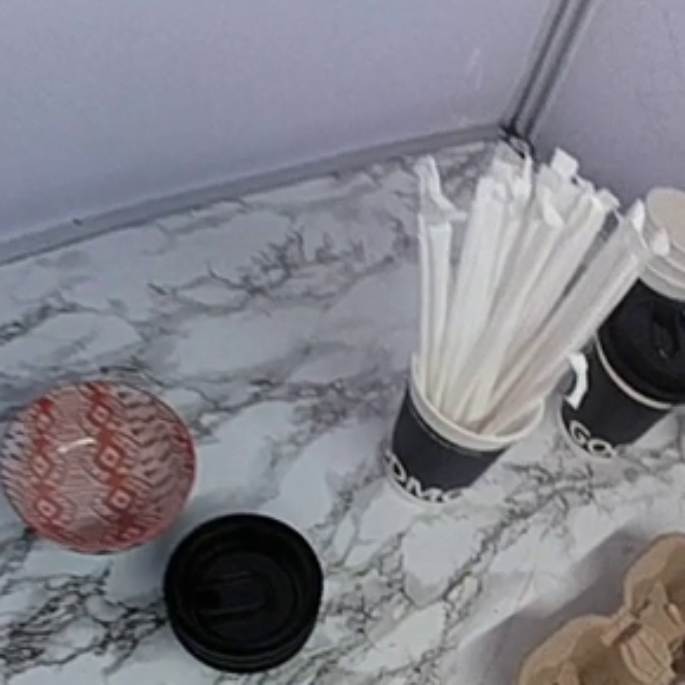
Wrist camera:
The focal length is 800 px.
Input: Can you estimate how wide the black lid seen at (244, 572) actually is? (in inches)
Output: 3.4
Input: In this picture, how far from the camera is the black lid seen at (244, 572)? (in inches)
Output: 18.4
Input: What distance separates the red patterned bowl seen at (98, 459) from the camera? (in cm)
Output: 51.8
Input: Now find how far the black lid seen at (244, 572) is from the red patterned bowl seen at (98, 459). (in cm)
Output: 12.6
